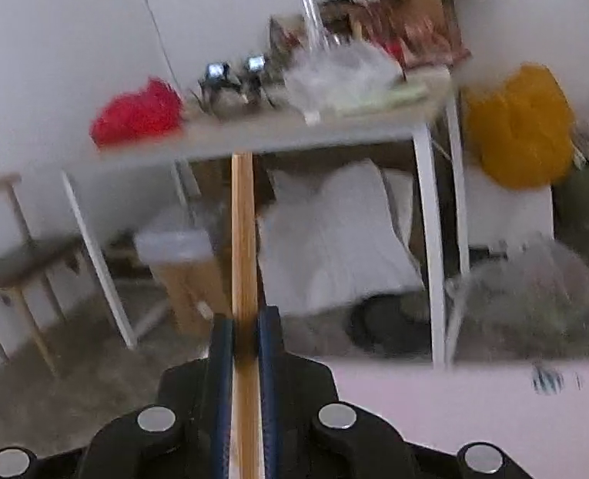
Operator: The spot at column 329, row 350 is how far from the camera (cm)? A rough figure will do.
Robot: 143 cm
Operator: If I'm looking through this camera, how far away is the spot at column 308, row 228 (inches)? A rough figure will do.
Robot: 61 in
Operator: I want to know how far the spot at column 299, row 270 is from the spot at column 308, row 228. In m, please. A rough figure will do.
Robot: 0.15 m
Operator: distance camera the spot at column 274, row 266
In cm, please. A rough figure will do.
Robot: 156 cm
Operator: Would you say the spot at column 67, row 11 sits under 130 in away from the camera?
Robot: Yes
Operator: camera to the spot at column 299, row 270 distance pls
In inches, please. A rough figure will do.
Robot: 63 in
